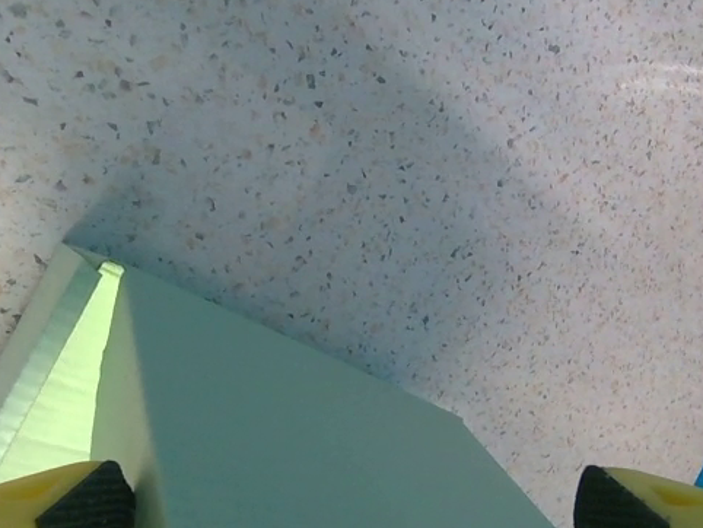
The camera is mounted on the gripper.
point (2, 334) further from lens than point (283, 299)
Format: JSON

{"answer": false}

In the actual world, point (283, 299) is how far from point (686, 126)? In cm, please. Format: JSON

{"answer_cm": 25.9}

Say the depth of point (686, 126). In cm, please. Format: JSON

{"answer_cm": 32.2}

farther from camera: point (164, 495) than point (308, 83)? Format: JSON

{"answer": false}

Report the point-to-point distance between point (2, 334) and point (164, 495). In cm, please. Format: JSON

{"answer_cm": 10.2}

